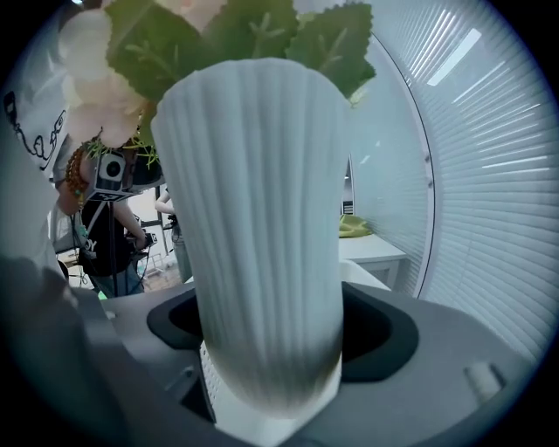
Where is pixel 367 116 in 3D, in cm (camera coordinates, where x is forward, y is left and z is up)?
(70.8, -64.7, 76.9)

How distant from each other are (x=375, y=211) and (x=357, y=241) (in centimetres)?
29.7

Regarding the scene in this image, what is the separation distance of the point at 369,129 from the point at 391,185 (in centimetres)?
48.1

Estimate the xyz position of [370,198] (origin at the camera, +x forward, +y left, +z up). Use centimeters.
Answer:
(90.6, -71.8, 17.9)

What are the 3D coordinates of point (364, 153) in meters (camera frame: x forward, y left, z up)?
(0.903, -0.703, 0.560)

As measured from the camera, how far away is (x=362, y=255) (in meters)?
0.567

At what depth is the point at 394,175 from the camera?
568 millimetres

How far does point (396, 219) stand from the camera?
1.950ft

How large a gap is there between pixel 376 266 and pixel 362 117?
43.12 inches

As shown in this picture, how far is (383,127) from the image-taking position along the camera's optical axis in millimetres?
559

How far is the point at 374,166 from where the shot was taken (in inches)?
30.98

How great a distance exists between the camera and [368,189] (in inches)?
37.12

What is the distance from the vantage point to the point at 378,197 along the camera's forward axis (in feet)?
2.564

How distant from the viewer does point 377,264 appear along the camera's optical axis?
531 millimetres

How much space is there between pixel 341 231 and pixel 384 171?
1.589ft

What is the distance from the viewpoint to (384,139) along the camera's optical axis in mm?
585

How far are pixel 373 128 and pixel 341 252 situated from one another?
0.859 meters
